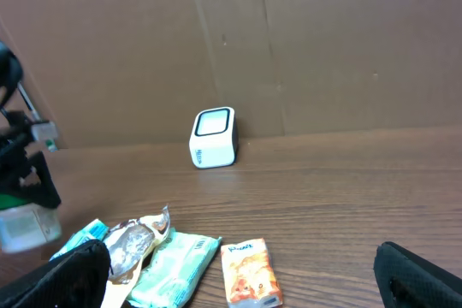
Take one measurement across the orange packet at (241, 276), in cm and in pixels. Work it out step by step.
True size ≈ 4.9 cm
Endpoints: (224, 280), (272, 271)
Size in the image = √((272 - 224)² + (280 - 271)²) = 49 px
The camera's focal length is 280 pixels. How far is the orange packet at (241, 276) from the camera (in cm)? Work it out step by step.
Distance = focal length × true size / size in the image = 280 × 4.9 / 49 = 28.0 cm
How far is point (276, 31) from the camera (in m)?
0.55
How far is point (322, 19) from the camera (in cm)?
51.1
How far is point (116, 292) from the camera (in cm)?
27.8
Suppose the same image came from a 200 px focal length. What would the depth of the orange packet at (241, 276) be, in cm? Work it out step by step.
Distance = focal length × true size / size in the image = 200 × 4.9 / 49 = 20.0 cm
